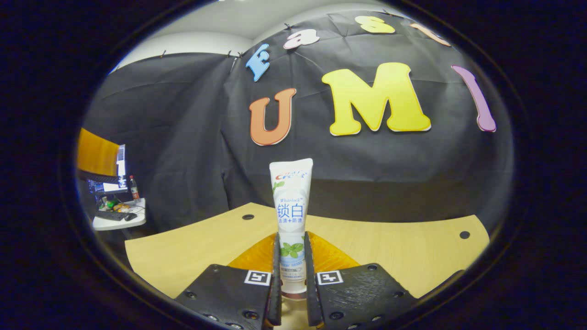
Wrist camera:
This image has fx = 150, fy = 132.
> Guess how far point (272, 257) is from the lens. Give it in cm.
Maybe 9.2 cm.
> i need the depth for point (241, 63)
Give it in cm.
It's about 74.3 cm away.
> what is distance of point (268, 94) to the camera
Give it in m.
About 0.639 m from the camera.
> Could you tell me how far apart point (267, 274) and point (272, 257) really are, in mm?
approx 29 mm
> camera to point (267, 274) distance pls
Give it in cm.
The camera is 6.4 cm from point (267, 274).
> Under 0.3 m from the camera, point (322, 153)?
No.
